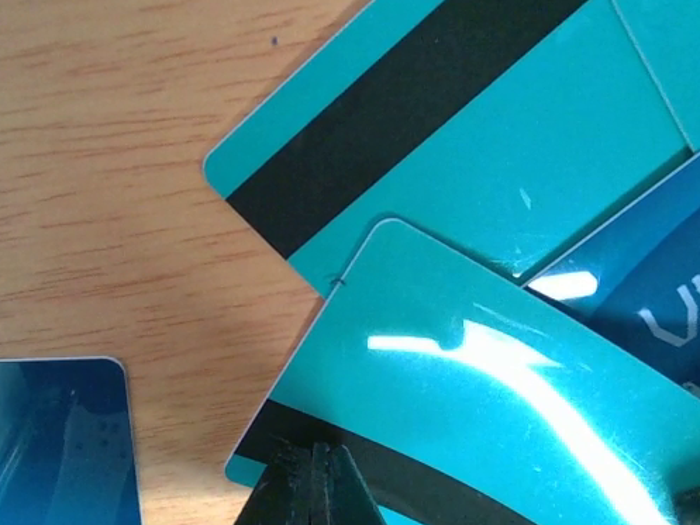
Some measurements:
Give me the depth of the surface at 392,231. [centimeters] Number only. 8.1
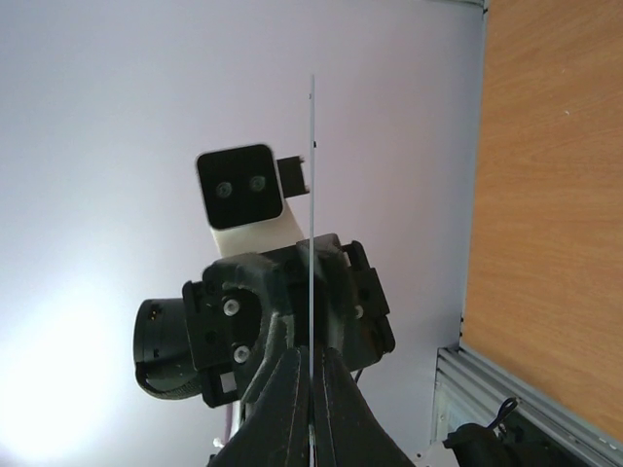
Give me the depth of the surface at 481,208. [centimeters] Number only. 69.5
